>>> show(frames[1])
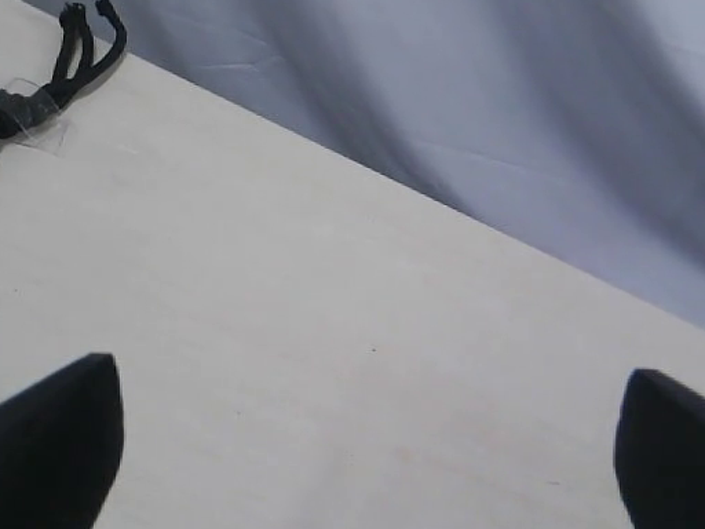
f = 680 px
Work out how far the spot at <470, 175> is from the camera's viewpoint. About 34.0 inches
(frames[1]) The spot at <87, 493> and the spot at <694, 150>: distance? About 31.0 inches
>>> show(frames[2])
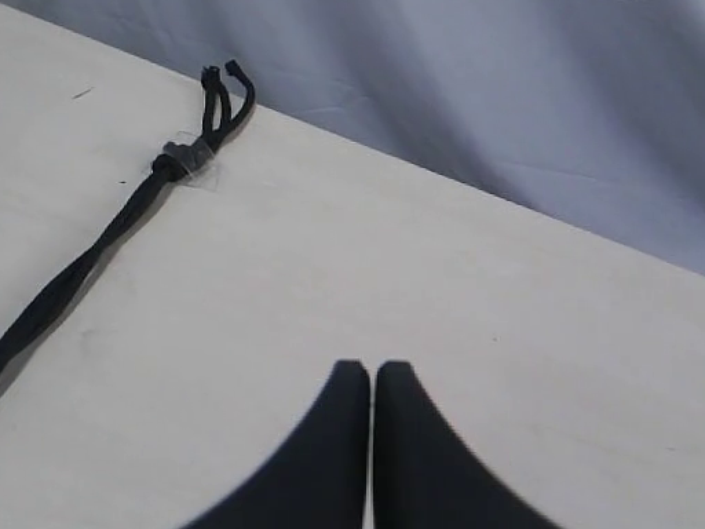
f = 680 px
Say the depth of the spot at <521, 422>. About 17.7 inches
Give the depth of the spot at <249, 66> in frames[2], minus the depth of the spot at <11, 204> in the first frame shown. 23.4 inches
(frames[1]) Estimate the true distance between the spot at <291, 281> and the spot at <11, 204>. About 6.9 inches
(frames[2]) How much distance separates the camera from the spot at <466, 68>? About 34.6 inches
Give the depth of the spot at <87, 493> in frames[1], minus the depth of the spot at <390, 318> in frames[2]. -14.8 inches
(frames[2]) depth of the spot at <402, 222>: About 21.8 inches
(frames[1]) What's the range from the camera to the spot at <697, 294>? About 33.8 inches
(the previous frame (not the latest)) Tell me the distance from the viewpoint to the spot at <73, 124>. About 18.3 inches
